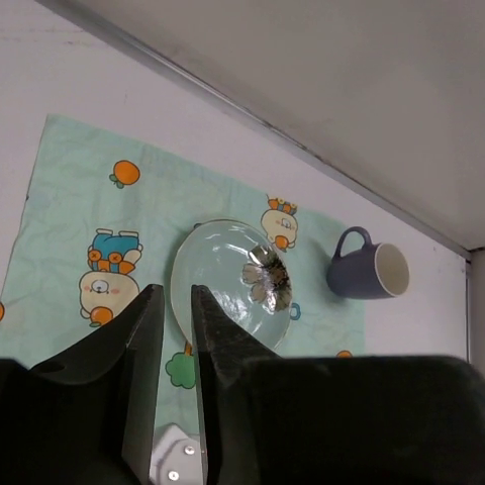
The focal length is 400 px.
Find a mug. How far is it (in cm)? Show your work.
Pixel: (373, 272)
Endpoints: (333, 255), (407, 283)
Span in the image = √((407 - 333)² + (283 - 255)²) = 79 px
Real span ≈ 11.6 cm
Distance from the camera = focal length · real span / span in the image = 400 · 11.6 / 79 = 58.7 cm
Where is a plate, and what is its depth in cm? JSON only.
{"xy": [226, 257], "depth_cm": 55.8}
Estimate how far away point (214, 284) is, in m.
0.539
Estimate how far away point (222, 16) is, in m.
0.505
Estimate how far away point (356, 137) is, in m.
0.655
